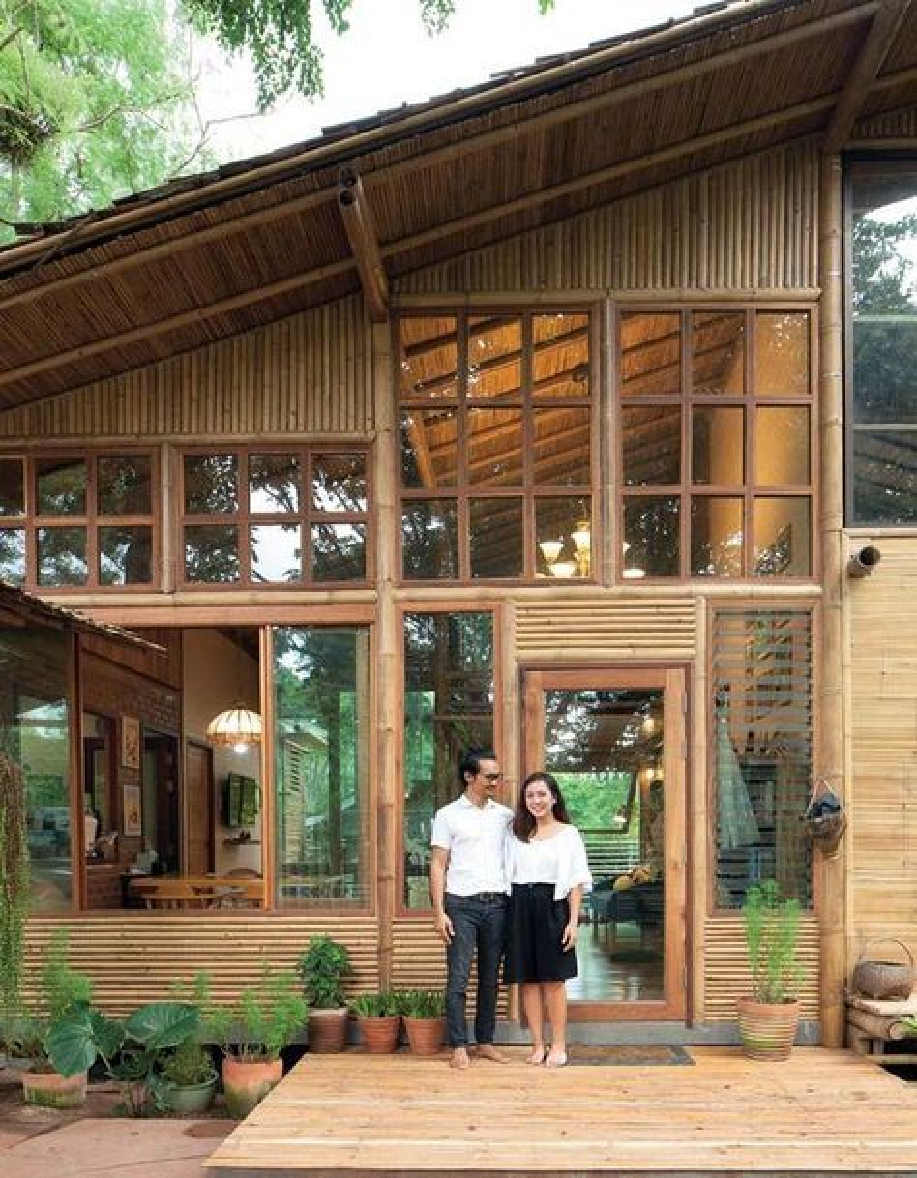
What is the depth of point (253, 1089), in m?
5.203
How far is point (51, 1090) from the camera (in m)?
5.270
